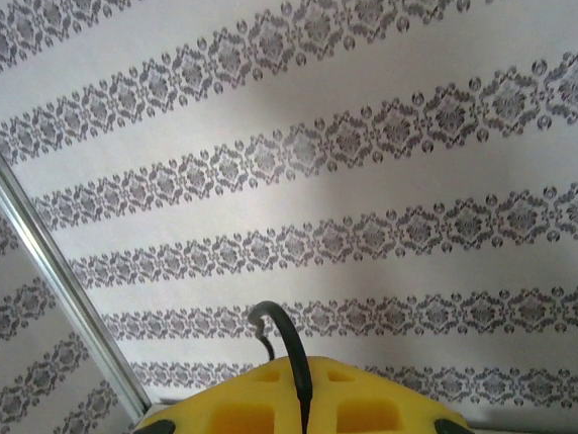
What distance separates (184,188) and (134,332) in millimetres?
384

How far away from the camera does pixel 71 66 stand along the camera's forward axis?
586 mm

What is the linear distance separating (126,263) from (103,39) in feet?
1.24

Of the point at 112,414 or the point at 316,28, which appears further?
the point at 112,414

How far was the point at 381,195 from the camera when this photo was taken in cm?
50.7

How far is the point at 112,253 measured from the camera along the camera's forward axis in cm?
73.4

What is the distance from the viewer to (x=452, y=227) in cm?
49.0

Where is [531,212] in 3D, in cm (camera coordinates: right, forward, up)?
(27.9, 45.0, 0.5)

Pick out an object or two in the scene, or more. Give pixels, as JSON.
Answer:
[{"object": "black cable", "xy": [293, 355]}]

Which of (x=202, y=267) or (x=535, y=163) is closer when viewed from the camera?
(x=535, y=163)

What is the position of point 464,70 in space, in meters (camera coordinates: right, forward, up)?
(0.184, 0.415, 0.154)

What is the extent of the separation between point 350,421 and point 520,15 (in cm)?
43.8

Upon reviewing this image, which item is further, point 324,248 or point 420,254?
point 324,248

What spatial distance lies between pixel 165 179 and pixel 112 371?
0.51 m

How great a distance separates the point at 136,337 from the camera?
82.7 centimetres

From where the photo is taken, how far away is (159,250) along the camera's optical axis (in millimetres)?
691

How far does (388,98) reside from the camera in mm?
454

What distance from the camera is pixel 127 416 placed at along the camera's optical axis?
895 millimetres
